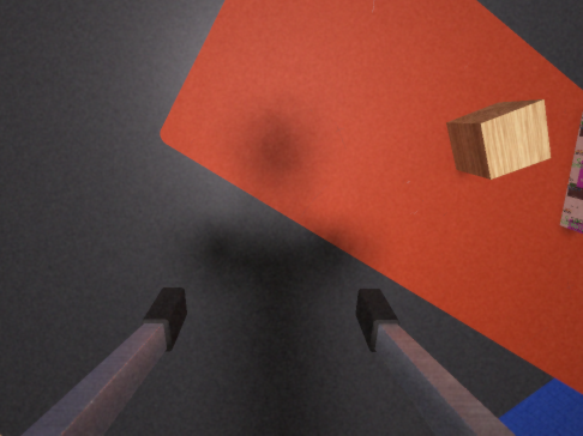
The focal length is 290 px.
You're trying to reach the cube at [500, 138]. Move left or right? right
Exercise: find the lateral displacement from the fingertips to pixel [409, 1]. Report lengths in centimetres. 10.8 to the right
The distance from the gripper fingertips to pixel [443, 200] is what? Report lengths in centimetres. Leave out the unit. 21.7
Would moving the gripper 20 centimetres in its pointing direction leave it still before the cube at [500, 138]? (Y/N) N.
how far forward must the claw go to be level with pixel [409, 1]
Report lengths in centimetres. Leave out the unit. 14.9
